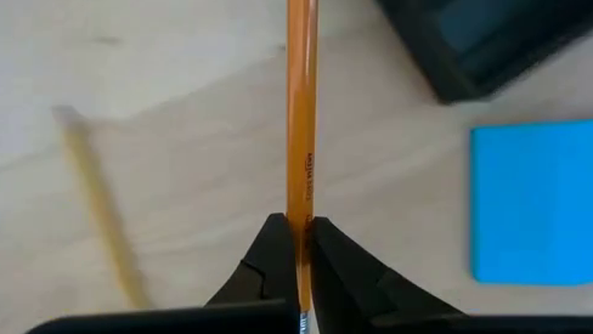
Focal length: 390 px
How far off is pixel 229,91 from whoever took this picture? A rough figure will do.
About 7 inches.
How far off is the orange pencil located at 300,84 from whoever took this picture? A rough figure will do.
About 3 inches.
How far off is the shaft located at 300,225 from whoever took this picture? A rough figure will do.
About 4 inches.
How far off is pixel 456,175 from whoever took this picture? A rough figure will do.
About 8 inches.
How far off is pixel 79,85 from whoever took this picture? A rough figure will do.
About 7 inches.
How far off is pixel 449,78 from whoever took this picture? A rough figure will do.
About 7 inches.
